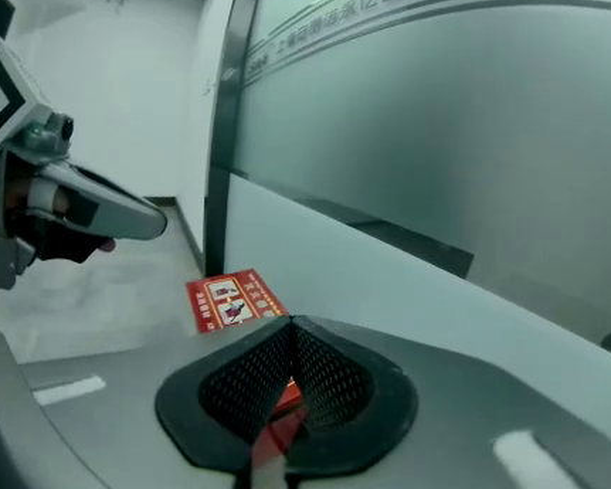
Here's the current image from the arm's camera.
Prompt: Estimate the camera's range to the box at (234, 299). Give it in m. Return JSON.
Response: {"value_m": 0.480}

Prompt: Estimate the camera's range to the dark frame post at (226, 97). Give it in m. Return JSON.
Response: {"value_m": 0.847}

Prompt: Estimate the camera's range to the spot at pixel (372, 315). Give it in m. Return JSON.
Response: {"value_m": 0.429}

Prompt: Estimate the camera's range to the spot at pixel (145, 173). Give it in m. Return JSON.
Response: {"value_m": 2.298}

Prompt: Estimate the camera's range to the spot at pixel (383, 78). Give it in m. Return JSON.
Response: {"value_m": 0.329}

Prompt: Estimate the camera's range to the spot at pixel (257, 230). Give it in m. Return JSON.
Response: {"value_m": 0.812}

